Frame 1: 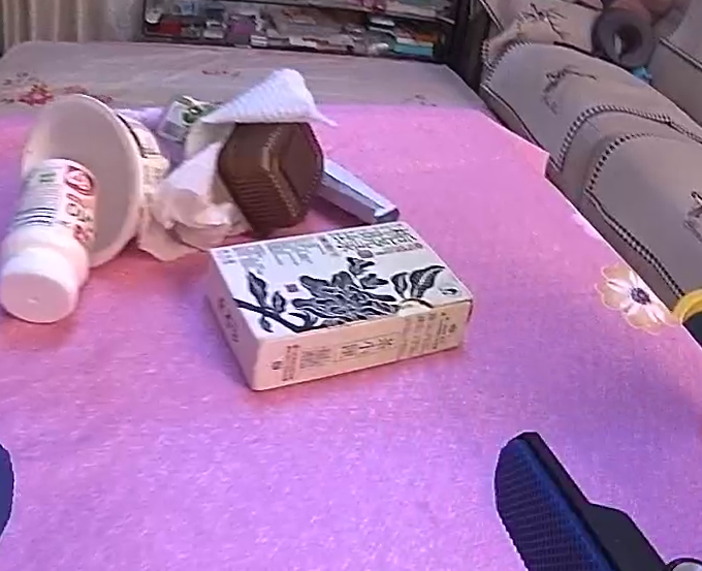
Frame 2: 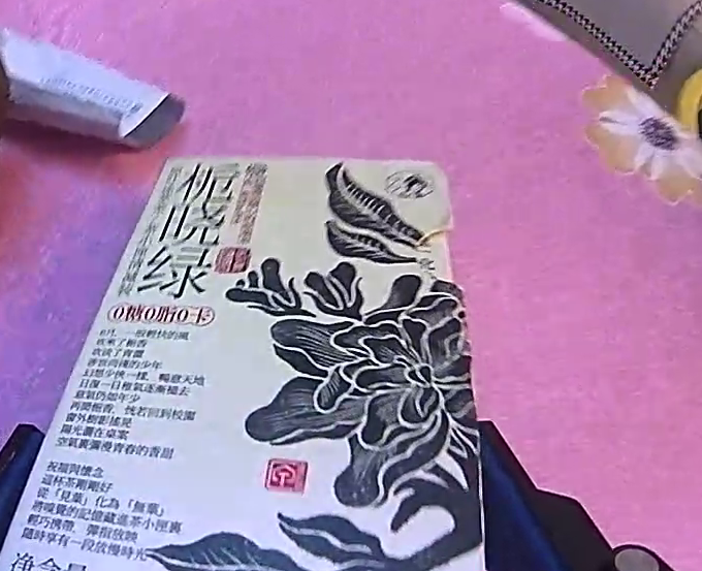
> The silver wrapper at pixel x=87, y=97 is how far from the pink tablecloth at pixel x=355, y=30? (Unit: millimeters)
108 mm.
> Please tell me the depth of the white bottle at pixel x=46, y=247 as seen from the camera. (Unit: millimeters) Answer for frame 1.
272 mm.
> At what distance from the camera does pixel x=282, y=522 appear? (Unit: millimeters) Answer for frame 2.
85 mm.
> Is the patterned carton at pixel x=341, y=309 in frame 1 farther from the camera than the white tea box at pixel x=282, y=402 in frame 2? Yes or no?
Yes.
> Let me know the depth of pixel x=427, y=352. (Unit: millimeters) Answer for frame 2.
109 mm.
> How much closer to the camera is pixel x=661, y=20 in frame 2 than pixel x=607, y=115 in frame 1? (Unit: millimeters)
672 mm.
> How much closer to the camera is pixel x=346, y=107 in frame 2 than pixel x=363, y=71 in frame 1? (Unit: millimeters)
2048 mm.
